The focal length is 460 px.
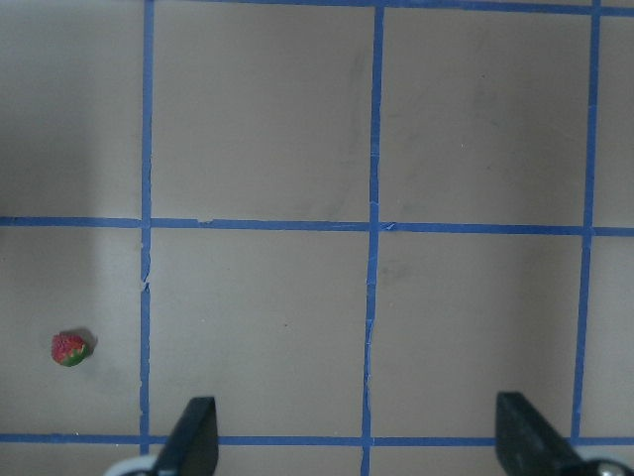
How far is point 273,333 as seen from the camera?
0.50m

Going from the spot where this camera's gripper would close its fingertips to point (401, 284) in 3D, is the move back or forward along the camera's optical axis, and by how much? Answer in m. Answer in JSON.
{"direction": "forward", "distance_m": 0.341}

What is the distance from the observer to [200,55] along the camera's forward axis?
1.590 ft

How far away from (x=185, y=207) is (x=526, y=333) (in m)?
0.40

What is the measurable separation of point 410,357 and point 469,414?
0.09 meters

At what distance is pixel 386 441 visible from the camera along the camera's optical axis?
508mm

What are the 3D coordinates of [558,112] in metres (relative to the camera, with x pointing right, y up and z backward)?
(0.261, 0.138, -0.499)

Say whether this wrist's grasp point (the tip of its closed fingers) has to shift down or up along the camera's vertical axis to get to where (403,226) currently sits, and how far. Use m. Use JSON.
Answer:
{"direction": "up", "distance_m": 0.072}

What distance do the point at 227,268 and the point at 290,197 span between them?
0.334ft

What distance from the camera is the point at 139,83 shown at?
0.48m

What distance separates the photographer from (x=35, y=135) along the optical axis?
1.582 ft

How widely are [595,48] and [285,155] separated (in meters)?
0.36

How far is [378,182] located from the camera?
496 millimetres

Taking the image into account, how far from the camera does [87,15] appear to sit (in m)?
0.48

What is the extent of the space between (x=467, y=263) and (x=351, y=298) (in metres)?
0.13

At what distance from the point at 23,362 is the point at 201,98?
0.34 metres

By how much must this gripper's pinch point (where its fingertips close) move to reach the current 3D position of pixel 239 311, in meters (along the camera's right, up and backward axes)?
(-0.098, -0.020, -0.337)

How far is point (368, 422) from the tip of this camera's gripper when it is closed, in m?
0.38

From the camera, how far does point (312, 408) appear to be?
0.50 meters

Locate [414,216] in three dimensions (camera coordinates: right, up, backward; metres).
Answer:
(0.104, 0.025, -0.499)

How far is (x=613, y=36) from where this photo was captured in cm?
49.6

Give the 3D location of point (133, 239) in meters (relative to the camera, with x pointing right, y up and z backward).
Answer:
(-0.197, 0.000, -0.490)
